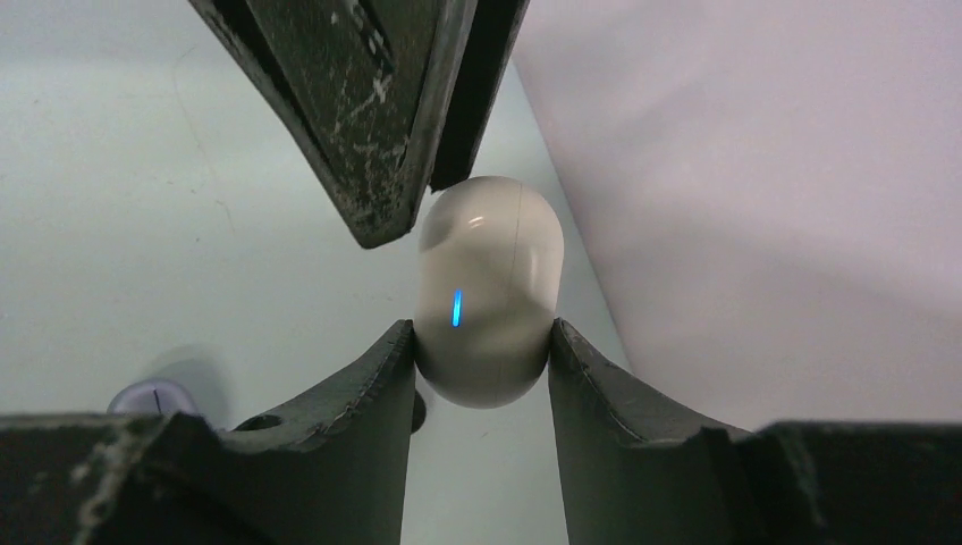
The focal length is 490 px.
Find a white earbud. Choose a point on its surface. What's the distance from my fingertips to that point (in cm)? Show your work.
Where the fingertips would meet: at (483, 330), depth ~ 14.9 cm
White earbud: at (492, 239), depth ~ 12.4 cm
Ahead = object depth - fingertip depth = 12.4 - 14.9 = -2.5 cm
Right of the fingertips ~ 0.3 cm
Down from the fingertips ~ -2.6 cm
Straight-line distance = sqrt(ahead**2 + right**2 + down**2) = sqrt((-2.5)**2 + 0.3**2 + (-2.6)**2) = 3.6 cm
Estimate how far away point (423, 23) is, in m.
0.08
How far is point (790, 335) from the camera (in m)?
0.47
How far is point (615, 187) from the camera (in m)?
0.58
